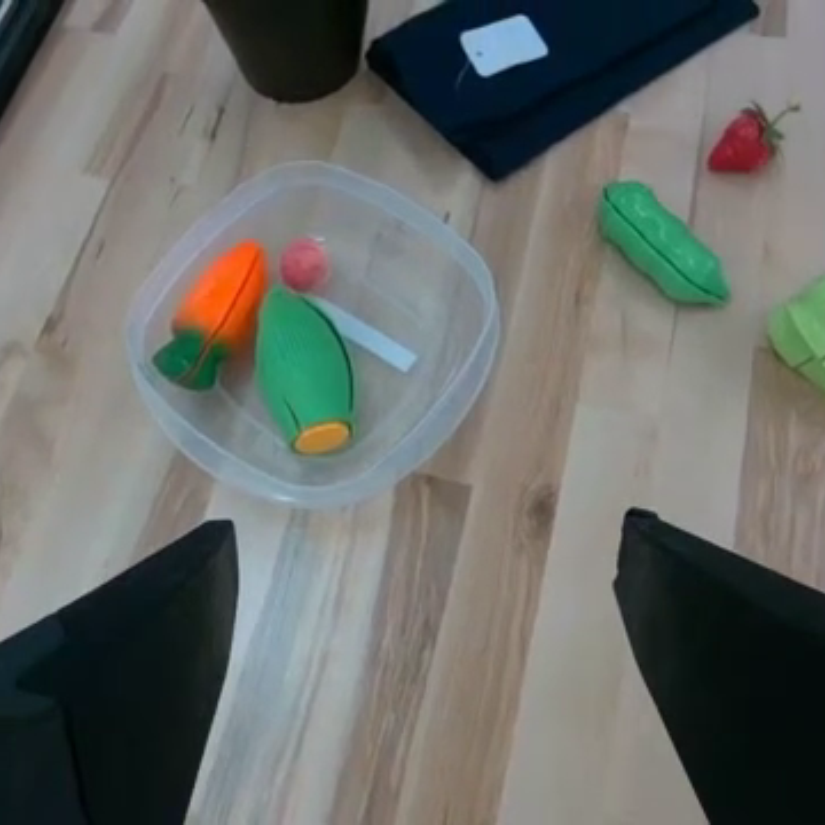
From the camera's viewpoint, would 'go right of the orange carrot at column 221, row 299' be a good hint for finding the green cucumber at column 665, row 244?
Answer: yes
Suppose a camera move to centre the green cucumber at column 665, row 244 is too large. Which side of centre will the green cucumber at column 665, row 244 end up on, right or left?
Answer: left
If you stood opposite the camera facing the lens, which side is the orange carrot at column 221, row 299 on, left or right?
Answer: right
